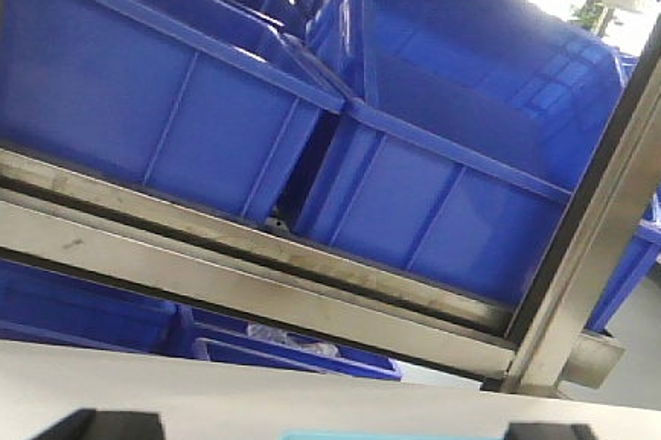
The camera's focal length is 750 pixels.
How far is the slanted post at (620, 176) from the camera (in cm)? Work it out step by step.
Real size ≈ 7.0 cm
Opposite edges: (592, 163), (652, 192)
Size in the image = sqrt((652 - 592)^2 + (192 - 163)^2) = 67 px
Distance = focal length * real size / size in the image = 750 * 7.0 / 67 = 78.4 cm
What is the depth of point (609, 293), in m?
0.884
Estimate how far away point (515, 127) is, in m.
1.005
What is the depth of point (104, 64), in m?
0.673
